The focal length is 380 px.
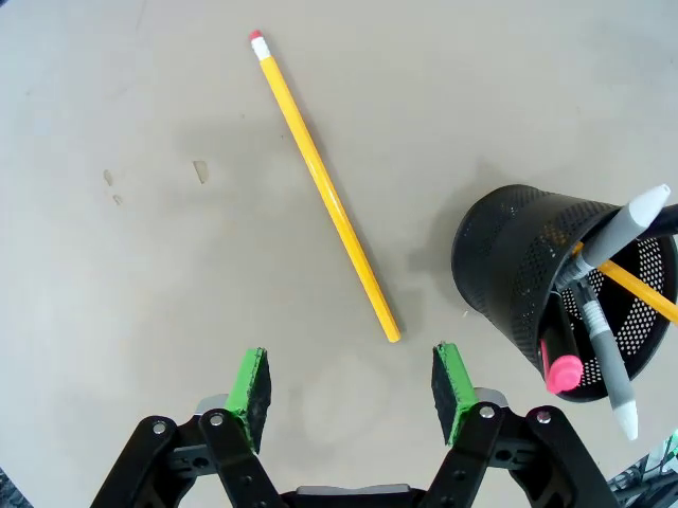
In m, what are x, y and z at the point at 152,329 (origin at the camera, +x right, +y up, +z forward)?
(-0.114, -0.043, 0.214)

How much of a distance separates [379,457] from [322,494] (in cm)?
19.5

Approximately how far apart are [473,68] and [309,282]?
0.15 meters

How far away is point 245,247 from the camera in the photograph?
0.670 feet

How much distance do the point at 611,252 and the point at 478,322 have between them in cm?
11.2

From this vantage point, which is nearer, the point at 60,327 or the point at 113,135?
the point at 113,135

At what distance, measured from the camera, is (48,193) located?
18.9 centimetres

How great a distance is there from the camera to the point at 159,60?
17.6 cm

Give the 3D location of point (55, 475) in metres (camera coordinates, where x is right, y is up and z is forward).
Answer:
(-0.268, -0.206, 0.249)

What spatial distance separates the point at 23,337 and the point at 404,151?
29.2 cm

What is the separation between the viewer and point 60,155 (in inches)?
7.24

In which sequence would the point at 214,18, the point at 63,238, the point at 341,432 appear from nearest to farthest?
1. the point at 214,18
2. the point at 63,238
3. the point at 341,432

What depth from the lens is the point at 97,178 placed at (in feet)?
0.62

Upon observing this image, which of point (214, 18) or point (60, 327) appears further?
point (60, 327)

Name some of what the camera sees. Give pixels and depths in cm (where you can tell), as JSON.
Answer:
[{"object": "orange stick", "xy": [636, 288], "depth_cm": 13.2}, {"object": "black mesh pen holder", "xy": [498, 254]}, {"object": "red-ended pen", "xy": [564, 373], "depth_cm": 10.0}, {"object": "yellow pencil", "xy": [323, 185], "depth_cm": 19.2}, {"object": "grey-white pen", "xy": [619, 228], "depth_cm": 11.0}]

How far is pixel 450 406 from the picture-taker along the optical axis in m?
0.11

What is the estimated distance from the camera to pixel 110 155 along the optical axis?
0.613 feet

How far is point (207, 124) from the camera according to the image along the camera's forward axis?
187 mm
